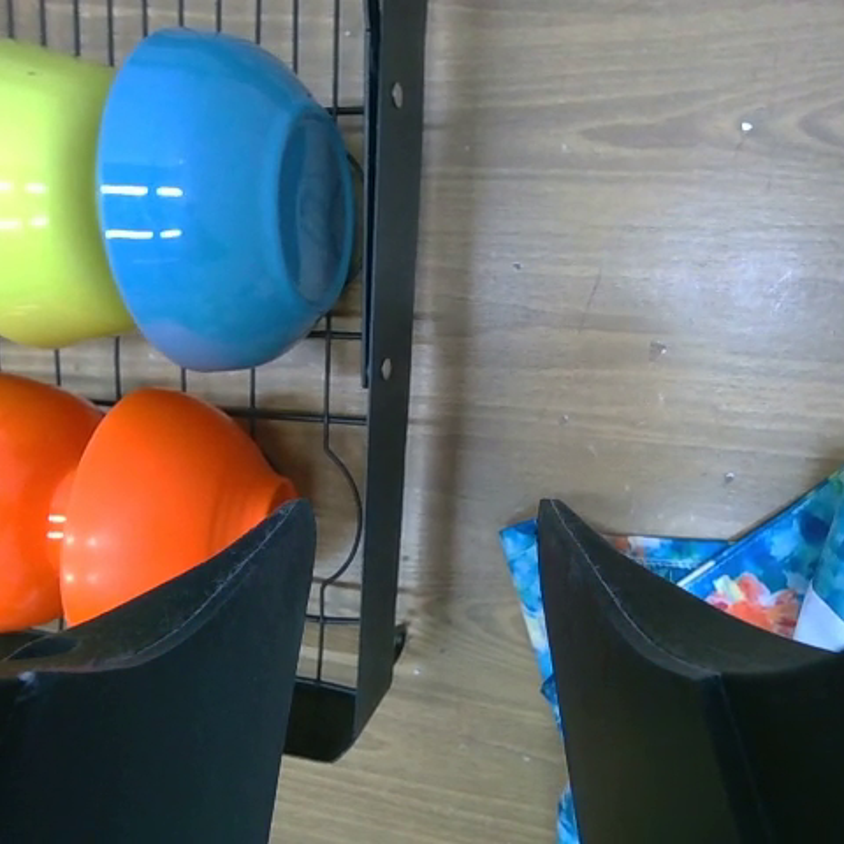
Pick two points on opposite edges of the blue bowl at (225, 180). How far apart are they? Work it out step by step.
True size ~ 10.5 cm
Edge pixels: (225, 36), (225, 368)
Size in pixels = 368 - 36 = 332 px
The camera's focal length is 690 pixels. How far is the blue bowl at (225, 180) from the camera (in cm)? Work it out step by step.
Depth = focal length * true size / size in pixels = 690 * 10.5 / 332 = 21.8 cm
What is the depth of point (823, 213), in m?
0.258
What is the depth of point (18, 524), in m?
0.252
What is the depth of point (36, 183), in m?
0.217
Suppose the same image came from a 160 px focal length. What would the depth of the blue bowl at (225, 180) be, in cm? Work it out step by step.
Depth = focal length * true size / size in pixels = 160 * 10.5 / 332 = 5.1 cm
